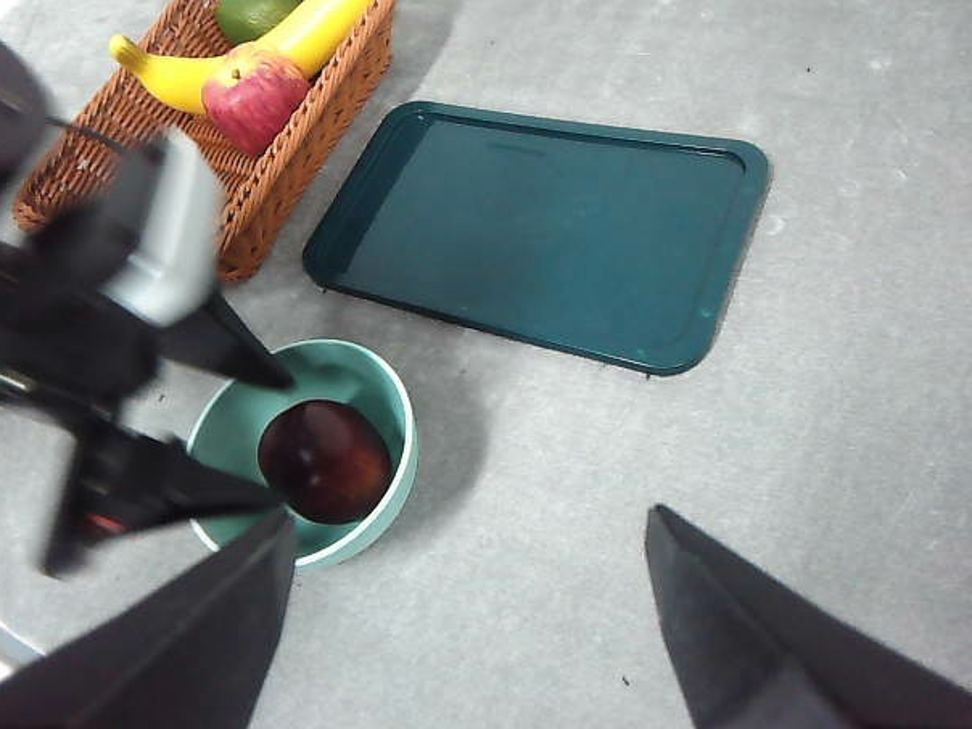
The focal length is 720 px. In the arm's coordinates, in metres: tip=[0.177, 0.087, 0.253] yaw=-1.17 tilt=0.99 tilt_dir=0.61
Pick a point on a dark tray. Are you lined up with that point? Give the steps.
Dark tray: at (546, 229)
Going straight down, the gripper lands at: (628, 720)
Error right in the image ≈ -0.018 m
Error up in the image ≈ 0.271 m
Image right, in the arm's axes = (cos(yaw), sin(yaw)) = (cos(-1.17), sin(-1.17)) = (0.390, -0.921)
Image up, in the arm's axes = (-sin(yaw), cos(yaw)) = (0.921, 0.390)
Move = error right × image right + error up × image up = -0.018 × (0.390, -0.921) + 0.271 × (0.921, 0.390) = (0.243, 0.122) m
Goal = tip + move = (0.177, 0.087) + (0.243, 0.122) = (0.420, 0.209) m
Distance to move = √(0.243² + 0.122²) = 0.272 m
Lined up (within 0.02 m)? 0.272 ≥ 0.02, so no
